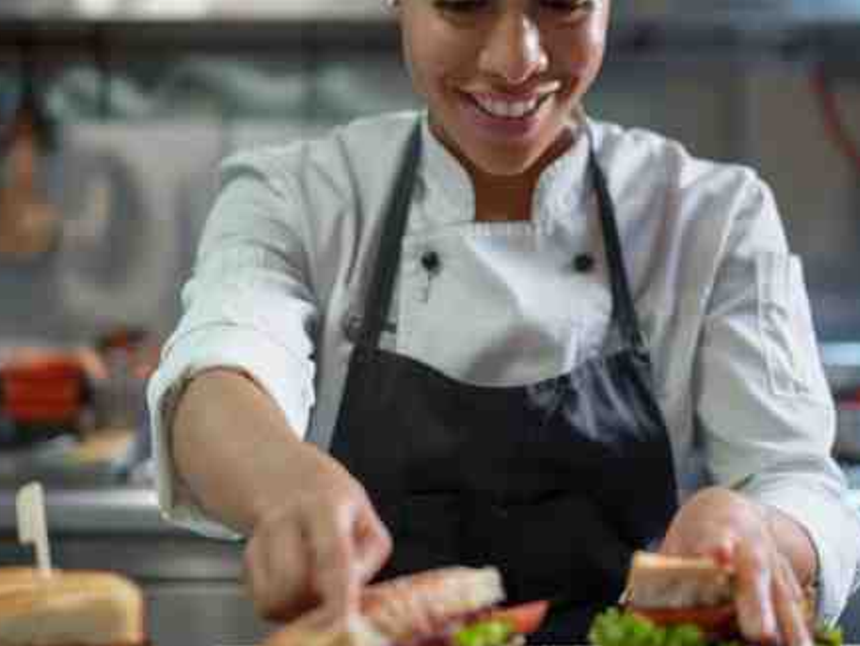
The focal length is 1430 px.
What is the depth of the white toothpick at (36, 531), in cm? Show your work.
Edge pixels: (31, 481), (42, 570)
Physical size ≈ 7.9 cm
Size in pixels = √((42 - 31)² + (570 - 481)²) = 90 px
Depth = focal length · physical size / size in pixels = 1430 · 7.9 / 90 = 125.5 cm
